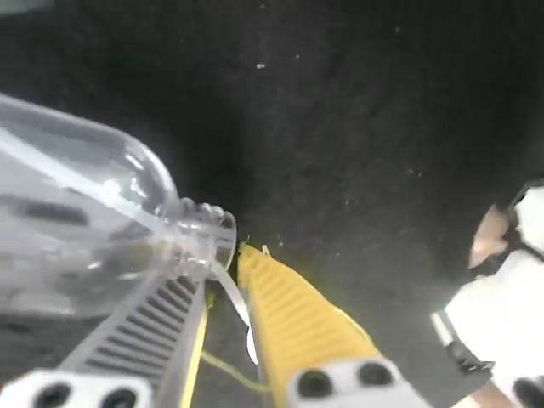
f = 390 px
**Which sits further from the lens, the point at (370, 143) or the point at (287, 67)? Reply in plain English.**
The point at (370, 143), it's more distant.

**The point at (394, 338) from the point at (366, 80), distance in inches? Reply in plain English.**
Approximately 5.3 inches.

**Let me know the depth of the point at (424, 146). Answer in inches. Reply in plain English.**
Estimated at 5.6 inches.

